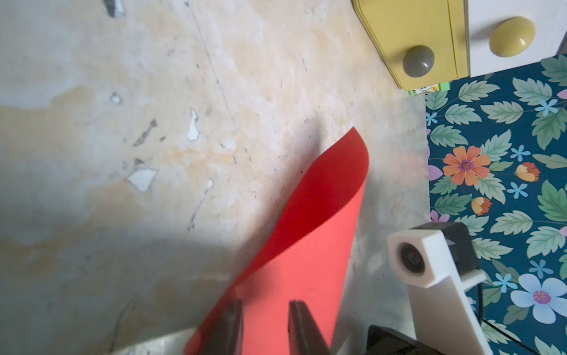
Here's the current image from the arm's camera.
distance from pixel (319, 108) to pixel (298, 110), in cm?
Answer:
Around 2.4 cm.
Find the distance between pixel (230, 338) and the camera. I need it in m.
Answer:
The camera is 0.074 m from pixel (230, 338).
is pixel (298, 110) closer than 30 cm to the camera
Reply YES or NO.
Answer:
YES
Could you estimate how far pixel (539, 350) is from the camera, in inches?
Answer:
Its depth is about 21.0 in.
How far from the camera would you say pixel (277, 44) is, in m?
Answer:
Approximately 0.126 m.
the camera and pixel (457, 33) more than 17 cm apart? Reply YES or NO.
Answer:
YES
